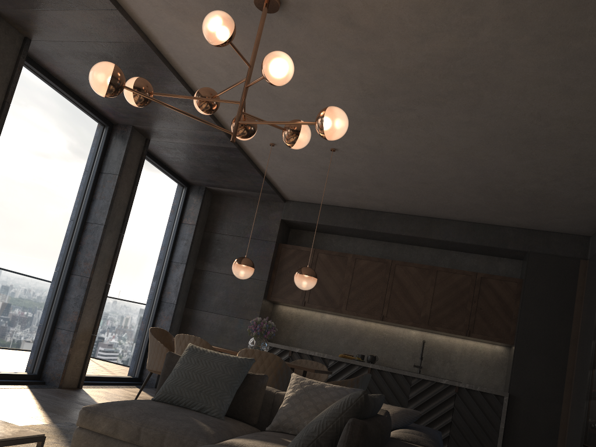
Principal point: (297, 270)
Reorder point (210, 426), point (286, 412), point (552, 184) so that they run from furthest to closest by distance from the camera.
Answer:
point (552, 184), point (286, 412), point (210, 426)

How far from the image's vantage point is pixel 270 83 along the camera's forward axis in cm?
296

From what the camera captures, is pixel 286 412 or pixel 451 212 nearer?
pixel 286 412

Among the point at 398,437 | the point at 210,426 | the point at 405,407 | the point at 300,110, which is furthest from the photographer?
the point at 405,407

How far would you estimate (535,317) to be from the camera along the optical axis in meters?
6.36

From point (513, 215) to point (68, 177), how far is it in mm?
5132

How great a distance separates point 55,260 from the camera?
5486mm

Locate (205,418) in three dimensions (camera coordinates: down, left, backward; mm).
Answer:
(883, 550, -3064)

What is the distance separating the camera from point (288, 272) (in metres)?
7.53

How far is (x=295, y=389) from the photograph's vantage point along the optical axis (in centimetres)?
336

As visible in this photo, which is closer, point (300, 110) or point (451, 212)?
point (300, 110)

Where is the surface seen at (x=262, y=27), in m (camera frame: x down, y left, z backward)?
(-1.57, 0.23, -3.31)

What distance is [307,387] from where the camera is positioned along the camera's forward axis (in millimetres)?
3353

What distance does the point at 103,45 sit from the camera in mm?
4272

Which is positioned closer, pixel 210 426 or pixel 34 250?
pixel 210 426

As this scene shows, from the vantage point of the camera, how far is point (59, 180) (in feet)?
17.6

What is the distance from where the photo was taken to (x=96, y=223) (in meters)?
5.72

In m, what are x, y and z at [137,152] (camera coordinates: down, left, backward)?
(-1.40, 1.90, -6.09)

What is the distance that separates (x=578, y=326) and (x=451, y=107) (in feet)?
11.7

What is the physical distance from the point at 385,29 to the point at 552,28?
39.8 inches

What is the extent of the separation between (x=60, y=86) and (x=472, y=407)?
19.1 feet

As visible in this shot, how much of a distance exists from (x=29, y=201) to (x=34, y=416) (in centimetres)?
223

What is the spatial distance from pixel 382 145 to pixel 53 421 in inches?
150
